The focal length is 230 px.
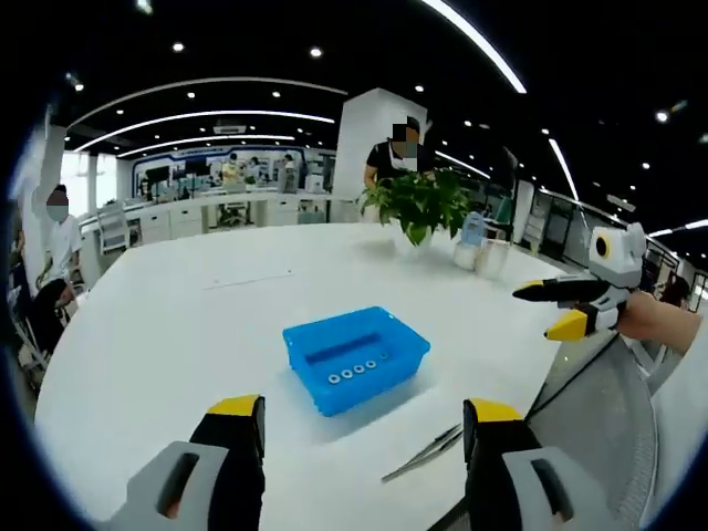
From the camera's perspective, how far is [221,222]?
12.098 feet

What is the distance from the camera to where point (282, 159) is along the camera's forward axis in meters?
4.610

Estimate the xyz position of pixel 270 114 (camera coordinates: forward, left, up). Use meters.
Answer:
(3.575, 2.005, 3.541)

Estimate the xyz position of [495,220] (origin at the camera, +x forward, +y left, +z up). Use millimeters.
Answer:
(1703, -1072, 543)

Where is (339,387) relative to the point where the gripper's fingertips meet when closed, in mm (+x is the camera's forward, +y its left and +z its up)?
(104, 32, -45)

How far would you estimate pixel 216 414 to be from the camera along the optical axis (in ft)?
0.243

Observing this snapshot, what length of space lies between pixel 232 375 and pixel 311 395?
11.5cm

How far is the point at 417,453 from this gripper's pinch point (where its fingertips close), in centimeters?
15.8

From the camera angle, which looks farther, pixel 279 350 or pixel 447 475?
pixel 279 350

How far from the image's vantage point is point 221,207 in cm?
359.0

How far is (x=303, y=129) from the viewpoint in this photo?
14.681 ft

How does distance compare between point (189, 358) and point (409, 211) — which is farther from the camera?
point (409, 211)

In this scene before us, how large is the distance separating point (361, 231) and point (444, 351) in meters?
0.832

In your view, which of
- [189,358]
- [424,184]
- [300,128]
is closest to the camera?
[189,358]

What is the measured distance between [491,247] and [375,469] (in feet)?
2.360

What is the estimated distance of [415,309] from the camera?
493 millimetres

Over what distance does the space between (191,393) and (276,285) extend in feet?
1.067

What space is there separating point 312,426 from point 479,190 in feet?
17.439

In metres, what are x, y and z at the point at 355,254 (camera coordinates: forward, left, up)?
(0.771, 0.038, 0.101)

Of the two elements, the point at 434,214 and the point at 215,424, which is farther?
the point at 434,214

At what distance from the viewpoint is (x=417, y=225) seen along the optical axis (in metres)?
0.718

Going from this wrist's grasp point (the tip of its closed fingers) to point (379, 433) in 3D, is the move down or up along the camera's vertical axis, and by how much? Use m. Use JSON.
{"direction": "down", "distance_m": 0.107}

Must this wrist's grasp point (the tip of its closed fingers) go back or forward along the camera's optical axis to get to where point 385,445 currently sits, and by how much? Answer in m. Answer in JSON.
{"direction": "forward", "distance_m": 0.095}

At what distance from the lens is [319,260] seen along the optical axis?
68.6cm

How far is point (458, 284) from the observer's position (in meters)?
0.650

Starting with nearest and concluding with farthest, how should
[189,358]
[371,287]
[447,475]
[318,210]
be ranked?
[447,475], [189,358], [371,287], [318,210]

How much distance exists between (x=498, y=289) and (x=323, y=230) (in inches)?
30.40
